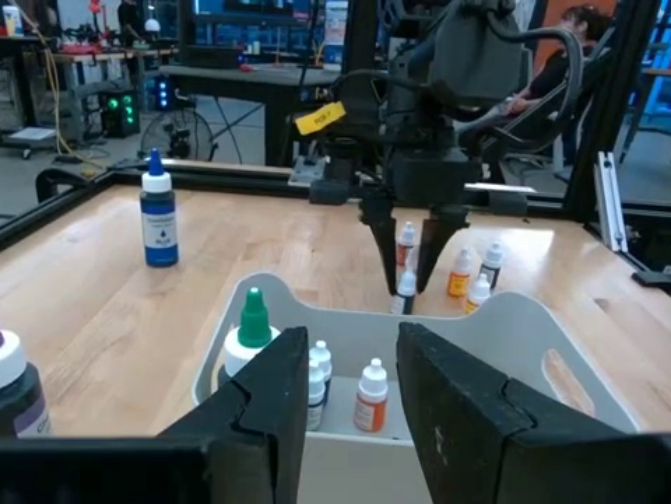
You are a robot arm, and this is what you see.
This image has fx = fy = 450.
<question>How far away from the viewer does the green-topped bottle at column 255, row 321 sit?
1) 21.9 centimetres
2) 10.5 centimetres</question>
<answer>1</answer>
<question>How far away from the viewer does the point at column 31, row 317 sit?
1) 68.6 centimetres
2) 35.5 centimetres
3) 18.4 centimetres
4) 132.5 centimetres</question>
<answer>2</answer>
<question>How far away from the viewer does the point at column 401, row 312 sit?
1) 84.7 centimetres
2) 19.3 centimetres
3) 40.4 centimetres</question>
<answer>3</answer>
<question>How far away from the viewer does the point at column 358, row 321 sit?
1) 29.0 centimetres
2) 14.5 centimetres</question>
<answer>1</answer>
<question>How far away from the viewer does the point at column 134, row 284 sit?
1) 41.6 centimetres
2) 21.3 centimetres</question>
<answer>1</answer>
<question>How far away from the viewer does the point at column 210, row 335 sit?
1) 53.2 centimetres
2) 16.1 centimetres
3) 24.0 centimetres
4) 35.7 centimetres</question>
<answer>4</answer>
